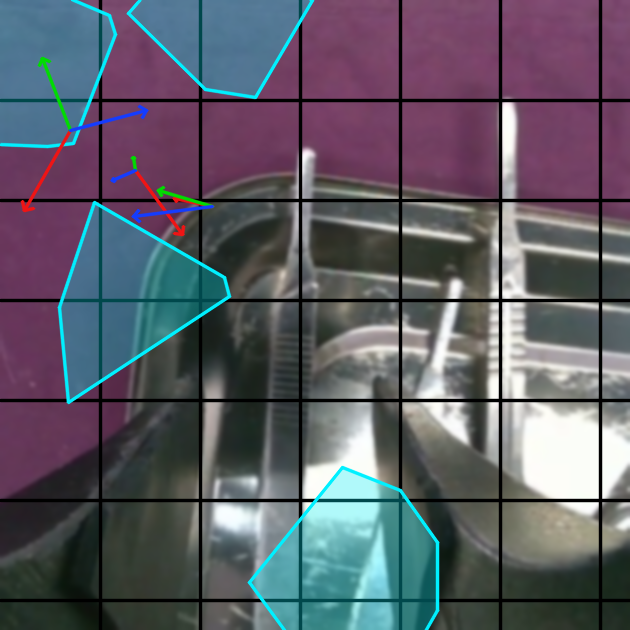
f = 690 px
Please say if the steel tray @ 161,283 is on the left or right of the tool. I'd say left.
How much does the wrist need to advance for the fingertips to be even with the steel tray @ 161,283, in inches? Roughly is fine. Estimated 1 inch.
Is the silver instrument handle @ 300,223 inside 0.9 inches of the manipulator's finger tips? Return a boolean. false
